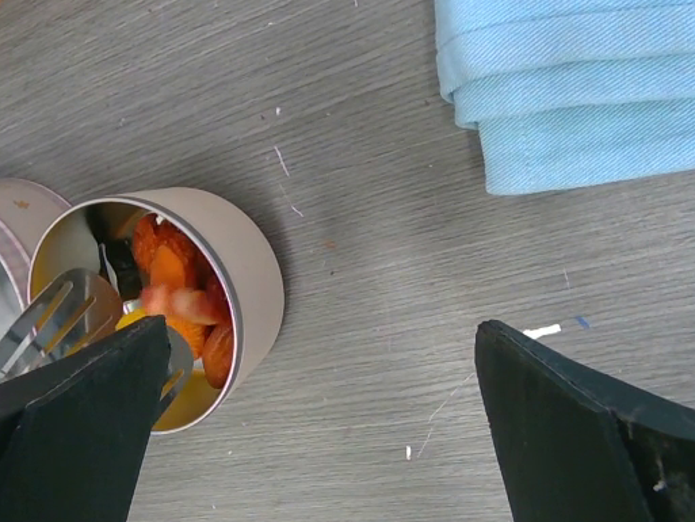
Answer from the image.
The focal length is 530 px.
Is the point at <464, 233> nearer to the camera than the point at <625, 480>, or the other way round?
point at <625, 480>

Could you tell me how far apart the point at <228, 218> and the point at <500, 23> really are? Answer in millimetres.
141

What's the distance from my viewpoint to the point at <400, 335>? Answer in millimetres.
275

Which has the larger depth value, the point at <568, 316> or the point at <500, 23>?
point at <568, 316>

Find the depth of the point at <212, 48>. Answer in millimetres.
269

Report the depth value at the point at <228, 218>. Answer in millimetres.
250

